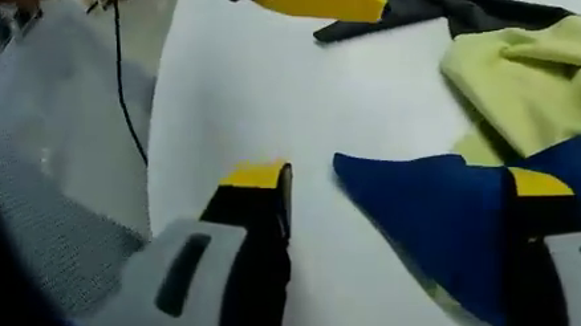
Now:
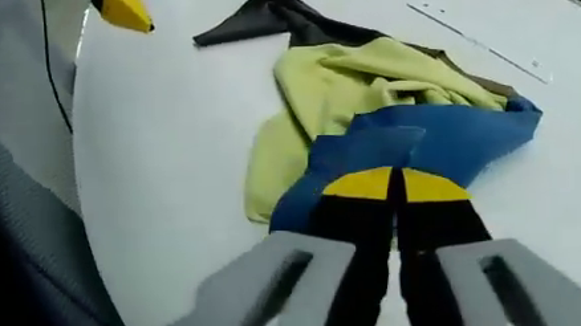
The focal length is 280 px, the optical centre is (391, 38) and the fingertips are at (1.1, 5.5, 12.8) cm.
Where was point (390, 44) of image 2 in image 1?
out of view
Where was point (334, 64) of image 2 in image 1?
[520, 54]
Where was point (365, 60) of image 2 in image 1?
[560, 47]
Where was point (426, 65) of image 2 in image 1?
out of view
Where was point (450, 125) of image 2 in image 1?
out of view
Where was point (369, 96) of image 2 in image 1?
out of view
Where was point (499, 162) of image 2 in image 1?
out of view
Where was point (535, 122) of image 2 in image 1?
out of view
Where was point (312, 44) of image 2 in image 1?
[484, 30]
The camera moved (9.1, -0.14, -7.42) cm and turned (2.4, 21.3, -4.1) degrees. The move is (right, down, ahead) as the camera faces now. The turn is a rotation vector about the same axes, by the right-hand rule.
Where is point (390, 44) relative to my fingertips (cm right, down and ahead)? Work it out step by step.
Same point in image 1: out of view, so can't triangulate
Depth ≈ 34.9 cm
Right of the camera = (x - centre x) × depth / focal length = (390 - 391) × 34.9 / 280 = -0.1 cm
Down from the camera = (y - centre y) × depth / focal length = (44 - 38) × 34.9 / 280 = 0.7 cm
Offset = (right, down, depth) - fingertips = (-0.1, 0.7, 34.9) - (1.1, 5.5, 12.8) = (-1.2, -4.8, 22.1) cm
Would closing now pinch that exact spot? no
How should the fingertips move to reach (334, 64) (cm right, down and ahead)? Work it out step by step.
Same point in image 1: (520, 54)
Lens distortion: too large to triangulate
Depth ≈ 33.1 cm
Right of the camera = (x - centre x) × depth / focal length = (334 - 391) × 33.1 / 280 = -6.7 cm
Down from the camera = (y - centre y) × depth / focal length = (64 - 38) × 33.1 / 280 = 3.1 cm
Offset = (right, down, depth) - fingertips = (-6.7, 3.1, 33.1) - (1.1, 5.5, 12.8) = (-7.8, -2.4, 20.3) cm
Would closing now pinch that exact spot? no
